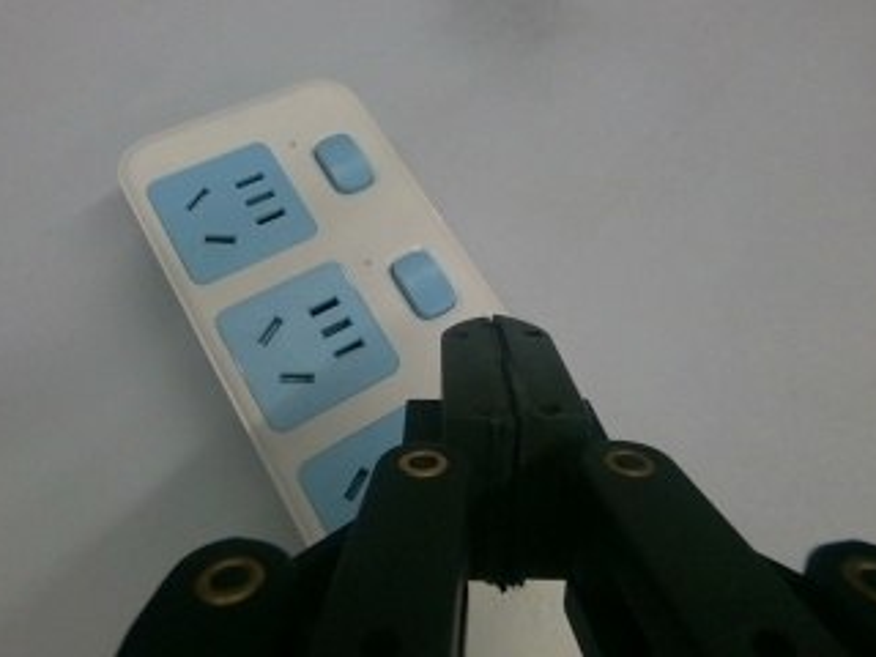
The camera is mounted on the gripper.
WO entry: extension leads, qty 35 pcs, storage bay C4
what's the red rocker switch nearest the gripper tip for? The rocker switch nearest the gripper tip is light blue, not red, and it looks like it controls the outlet beside it.
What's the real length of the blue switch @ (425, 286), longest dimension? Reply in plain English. The overall length of the blue switch @ (425, 286) works out to 0.019 metres.
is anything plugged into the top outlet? No, it's empty.
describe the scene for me A white power strip with light blue outlet panels and matching rocker switches lies at an angle on a plain pale surface. A black gripper with brass-colored rings at its joints reaches in from the bottom, its jaws closed and covering part of the strip.
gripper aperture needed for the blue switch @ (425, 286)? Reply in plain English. A grasp on the blue switch @ (425, 286) requires a jaw opening of about 0.012 metres.
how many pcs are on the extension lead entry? The entry lists 35 pcs.
